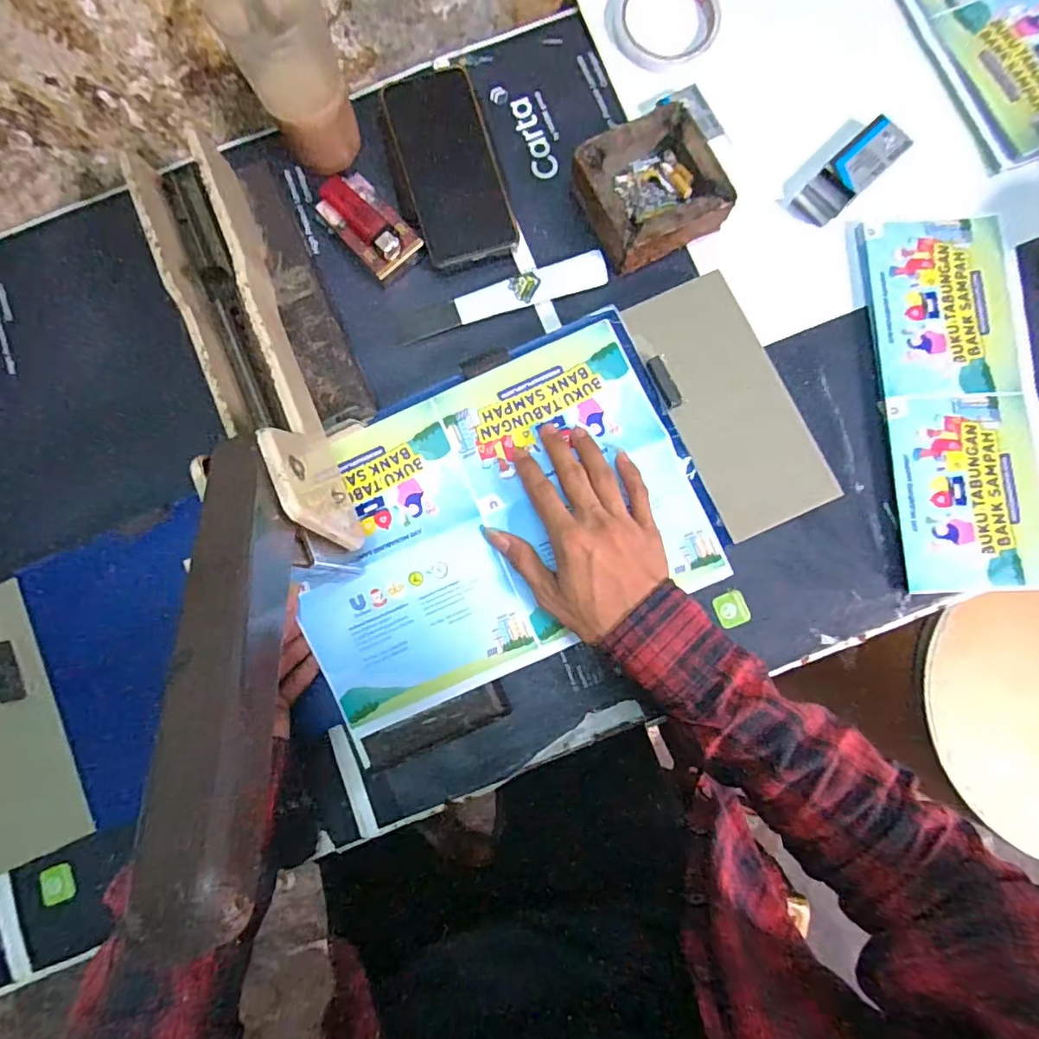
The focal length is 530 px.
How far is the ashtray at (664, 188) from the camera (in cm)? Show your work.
Edge pixels: (587, 219), (714, 154)
Real size ~ 11.7 cm
Size in pixels = sqrt((714 - 587)**2 + (219 - 154)**2) = 143 px
Distance from the camera = focal length * real size / size in pixels = 530 * 11.7 / 143 = 43.4 cm
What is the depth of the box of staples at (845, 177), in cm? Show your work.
Edge pixels: (791, 215), (891, 120)
Real size ~ 11.6 cm
Size in pixels = sqrt((891 - 791)**2 + (215 - 120)**2) = 138 px
Distance from the camera = focal length * real size / size in pixels = 530 * 11.6 / 138 = 44.6 cm
